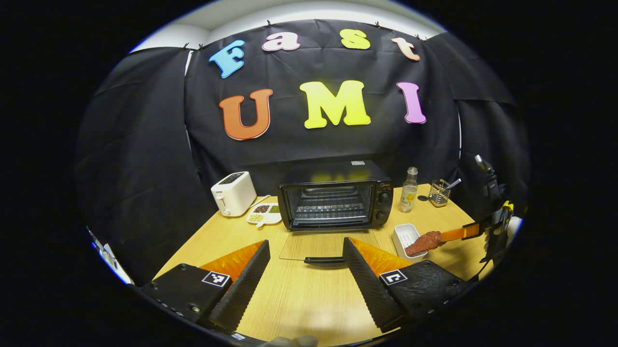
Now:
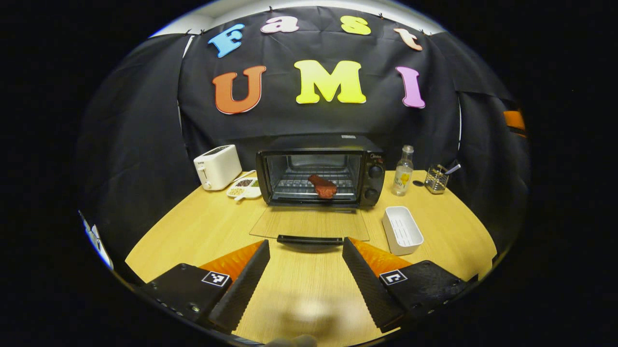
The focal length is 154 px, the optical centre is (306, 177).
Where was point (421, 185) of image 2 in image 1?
[425, 200]
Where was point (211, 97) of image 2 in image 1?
[219, 121]
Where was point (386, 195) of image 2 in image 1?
[395, 213]
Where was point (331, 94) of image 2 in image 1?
[338, 117]
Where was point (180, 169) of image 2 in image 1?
[195, 195]
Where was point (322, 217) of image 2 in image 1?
[339, 239]
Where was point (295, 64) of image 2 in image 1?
[301, 87]
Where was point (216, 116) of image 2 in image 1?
[227, 142]
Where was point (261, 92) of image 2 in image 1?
[270, 117]
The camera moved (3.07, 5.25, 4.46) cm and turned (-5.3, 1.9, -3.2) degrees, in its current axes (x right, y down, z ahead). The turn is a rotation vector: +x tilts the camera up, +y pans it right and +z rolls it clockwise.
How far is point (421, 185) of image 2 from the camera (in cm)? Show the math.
Match in image 1: (425, 200)
Lens distortion: too large to triangulate
Estimated depth: about 46.7 cm
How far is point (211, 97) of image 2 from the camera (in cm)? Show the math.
Match in image 1: (219, 121)
Lens distortion: too large to triangulate
Estimated depth: about 56.4 cm
